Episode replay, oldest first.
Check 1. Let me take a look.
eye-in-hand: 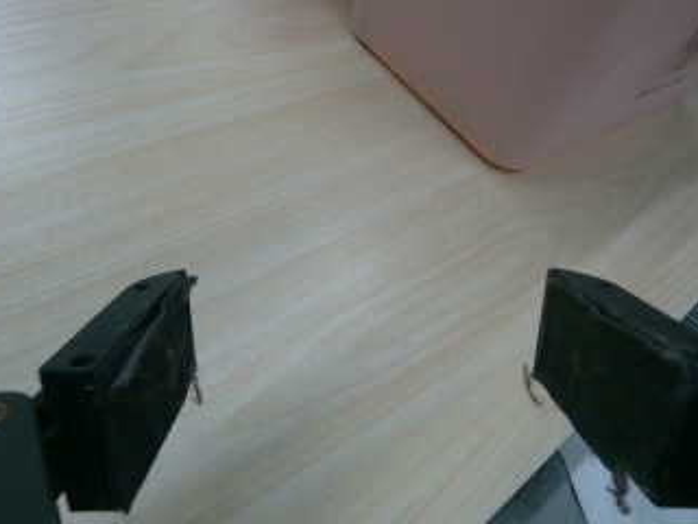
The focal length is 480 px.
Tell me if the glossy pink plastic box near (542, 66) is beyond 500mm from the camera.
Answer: no
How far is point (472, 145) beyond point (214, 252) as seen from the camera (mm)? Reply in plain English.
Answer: Something like 74mm.
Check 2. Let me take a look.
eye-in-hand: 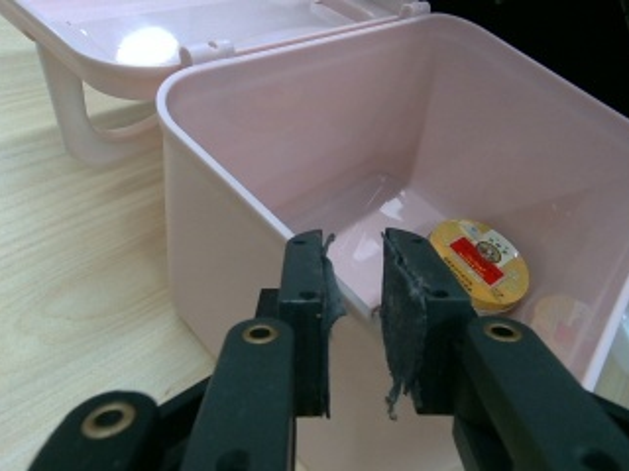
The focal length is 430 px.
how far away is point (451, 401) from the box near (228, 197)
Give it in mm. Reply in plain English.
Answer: My estimate is 82mm.
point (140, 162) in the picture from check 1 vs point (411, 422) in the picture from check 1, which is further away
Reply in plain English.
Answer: It's point (140, 162) in the picture from check 1.
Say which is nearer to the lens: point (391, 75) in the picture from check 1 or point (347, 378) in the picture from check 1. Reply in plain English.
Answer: Point (347, 378) in the picture from check 1 is closer.
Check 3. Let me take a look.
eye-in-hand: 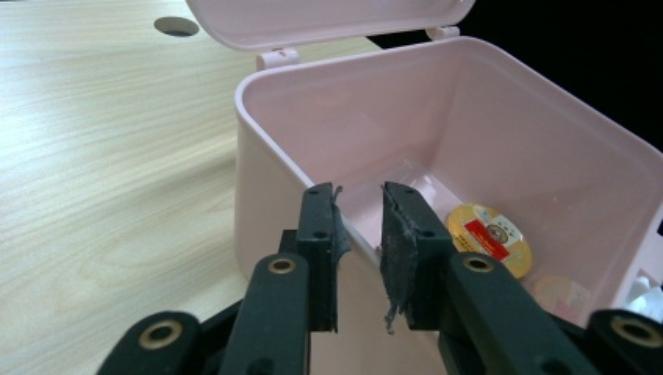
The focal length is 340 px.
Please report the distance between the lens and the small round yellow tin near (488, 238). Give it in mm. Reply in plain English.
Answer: The depth is 267mm.
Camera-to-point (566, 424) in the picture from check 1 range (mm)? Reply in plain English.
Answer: 173mm from the camera.
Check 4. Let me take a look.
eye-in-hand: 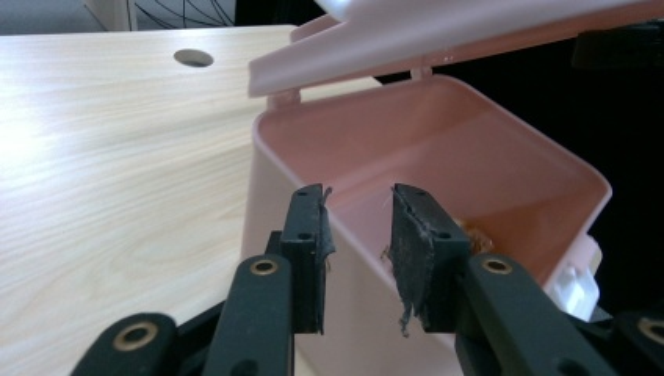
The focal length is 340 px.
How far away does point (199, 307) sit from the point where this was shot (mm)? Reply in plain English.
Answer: Estimated at 229mm.
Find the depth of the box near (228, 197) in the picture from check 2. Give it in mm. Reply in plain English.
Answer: Maybe 127mm.
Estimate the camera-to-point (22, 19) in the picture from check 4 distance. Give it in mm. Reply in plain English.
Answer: Estimated at 1444mm.
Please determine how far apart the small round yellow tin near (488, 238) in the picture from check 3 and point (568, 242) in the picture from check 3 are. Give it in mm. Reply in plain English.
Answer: About 54mm.
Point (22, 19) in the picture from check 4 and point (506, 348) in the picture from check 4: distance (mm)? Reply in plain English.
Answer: About 2074mm apart.
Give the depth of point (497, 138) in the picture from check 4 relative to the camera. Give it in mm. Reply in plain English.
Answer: Estimated at 292mm.
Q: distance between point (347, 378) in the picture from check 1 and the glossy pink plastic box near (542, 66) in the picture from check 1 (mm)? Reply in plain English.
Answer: Around 160mm, point to point.
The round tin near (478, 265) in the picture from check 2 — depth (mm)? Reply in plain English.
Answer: Approximately 271mm.
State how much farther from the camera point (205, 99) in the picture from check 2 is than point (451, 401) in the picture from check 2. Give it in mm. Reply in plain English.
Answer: 95mm.
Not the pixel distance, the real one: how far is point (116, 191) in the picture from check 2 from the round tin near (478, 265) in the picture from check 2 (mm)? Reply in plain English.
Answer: Best guess: 235mm.
